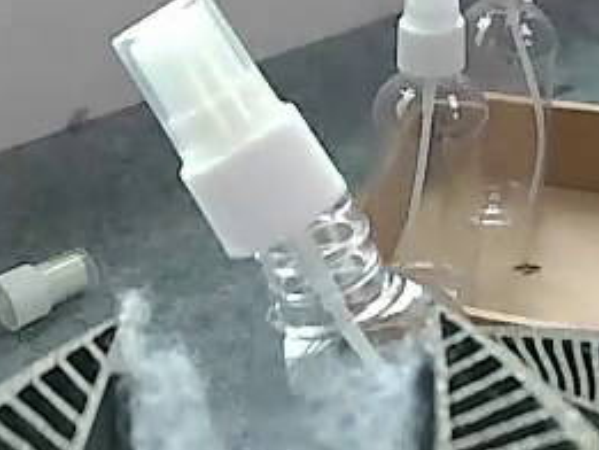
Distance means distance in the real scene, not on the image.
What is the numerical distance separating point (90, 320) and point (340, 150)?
165 millimetres

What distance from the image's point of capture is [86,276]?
1.388ft

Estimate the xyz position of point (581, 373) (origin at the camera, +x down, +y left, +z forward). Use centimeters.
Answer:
(2.6, -5.0, 19.2)

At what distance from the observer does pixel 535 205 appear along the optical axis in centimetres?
46.5

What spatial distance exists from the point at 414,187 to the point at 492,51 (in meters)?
0.07

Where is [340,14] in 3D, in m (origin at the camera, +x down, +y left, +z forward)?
(-0.126, -0.025, 0.623)

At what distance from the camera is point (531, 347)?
0.659 feet

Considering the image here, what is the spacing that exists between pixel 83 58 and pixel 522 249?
0.24 m

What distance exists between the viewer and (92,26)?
20.73 inches

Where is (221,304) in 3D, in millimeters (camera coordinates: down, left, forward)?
(32, 32, 419)

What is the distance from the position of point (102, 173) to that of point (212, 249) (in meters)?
0.09

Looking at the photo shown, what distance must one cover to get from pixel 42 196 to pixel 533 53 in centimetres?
23.3

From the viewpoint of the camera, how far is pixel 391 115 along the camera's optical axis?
0.37 meters

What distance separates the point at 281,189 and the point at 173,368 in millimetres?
39

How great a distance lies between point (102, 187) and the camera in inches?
19.49

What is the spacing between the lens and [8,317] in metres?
0.40

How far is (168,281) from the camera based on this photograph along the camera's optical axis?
432 millimetres

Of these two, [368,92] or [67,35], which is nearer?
[67,35]

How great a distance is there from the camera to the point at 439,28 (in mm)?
348
